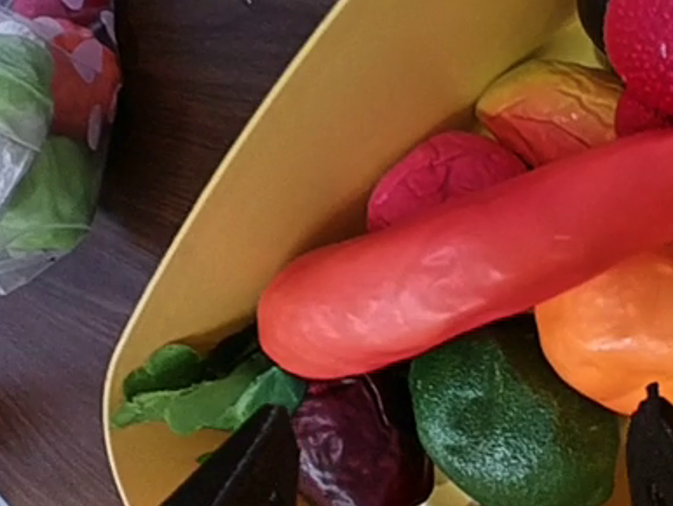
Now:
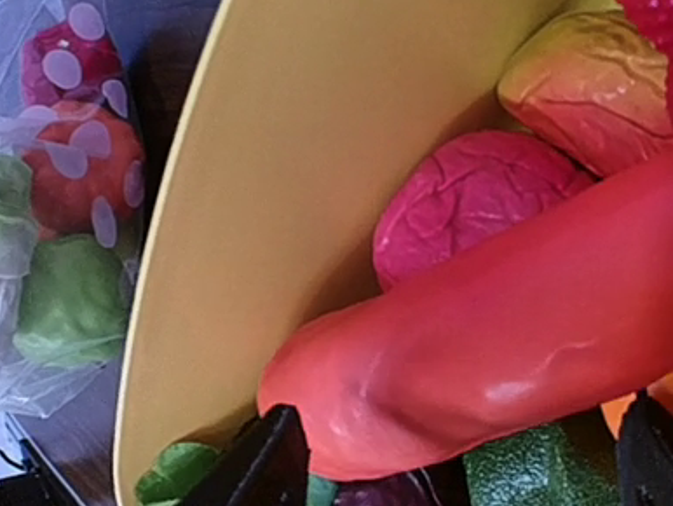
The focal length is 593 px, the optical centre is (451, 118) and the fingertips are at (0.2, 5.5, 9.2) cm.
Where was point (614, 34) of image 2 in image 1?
[575, 78]
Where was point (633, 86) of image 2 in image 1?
[584, 115]
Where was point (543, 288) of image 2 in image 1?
[543, 206]
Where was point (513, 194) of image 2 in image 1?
[488, 175]
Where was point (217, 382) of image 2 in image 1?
[220, 295]
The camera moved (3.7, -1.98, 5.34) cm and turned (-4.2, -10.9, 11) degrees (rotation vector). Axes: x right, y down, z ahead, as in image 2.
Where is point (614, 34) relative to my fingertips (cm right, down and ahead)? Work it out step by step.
In image 1: (575, 78)
Lens distortion: small
Corrected for the turn = (575, 78) rotated by (4.2, 10.9, -11) degrees = (685, -5)
Shift in x = 685 − 614 = 71 px
Pixels from centre = 685 − 451 = 234 px
Depth = (focal length × move right − pixels from centre × move ahead) / shift = (593 × 3.7 − 234 × 5.34) / 71 = (2194.1 − 1249.56) / 71 = 944.54 / 71 = 13.3 cm
Right of the camera = (x − centre x) × depth / focal length = (614 − 451) × 13.3 / 593 = 3.7 cm
Down from the camera = (y − centre y) × depth / focal length = (34 − 118) × 13.3 / 593 = -1.9 cm
Offset = (right, down, depth) − fingertips = (3.7, -1.9, 13.3) − (0.2, 5.5, 9.2) = (3.5, -7.4, 4.1) cm
Is that point where the fingertips would close? no
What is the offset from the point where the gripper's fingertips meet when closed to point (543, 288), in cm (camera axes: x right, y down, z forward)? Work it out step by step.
In image 1: (543, 206)
Lens distortion: small
Corrected for the turn = (543, 206) rotated by (4.2, 10.9, -11) degrees = (674, 134)
Shift in y = 134 − 288 = -154 px
Pixels from centre = 134 − 118 = 16 px
Depth = (focal length × move down − pixels from centre × move ahead) / shift = (593 × (-1.98) − 16 × 5.34) / (-154) = (-1174.14 − 85.44) / (-154) = -1259.58 / (-154) = 8.2 cm
Right of the camera = (x − centre x) × depth / focal length = (543 − 451) × 8.2 / 593 = 1.3 cm
Down from the camera = (y − centre y) × depth / focal length = (288 − 118) × 8.2 / 593 = 2.4 cm
Offset = (right, down, depth) − fingertips = (1.3, 2.4, 8.2) − (0.2, 5.5, 9.2) = (1.1, -3.1, -1.0) cm
Is that point where the fingertips would close? no
